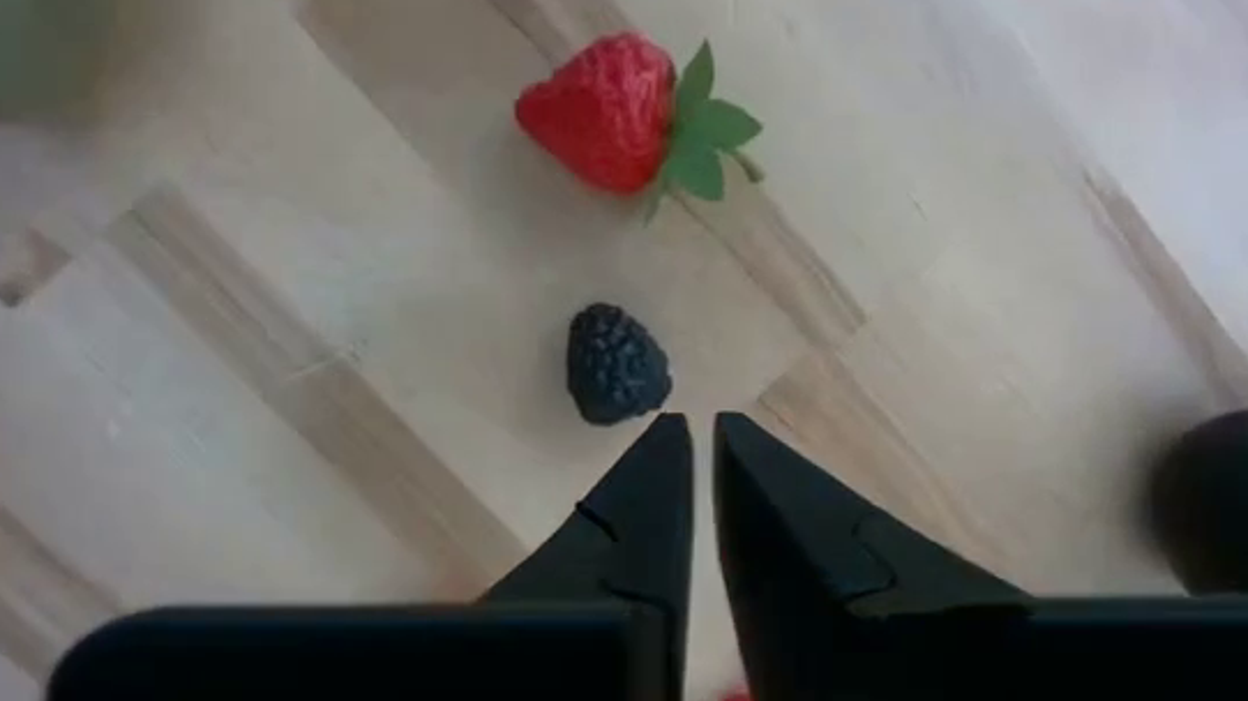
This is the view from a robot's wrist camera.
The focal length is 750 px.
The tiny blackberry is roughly 2.1 cm across.
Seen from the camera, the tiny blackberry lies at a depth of 16.3 cm.
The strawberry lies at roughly 14.8 cm from the camera.
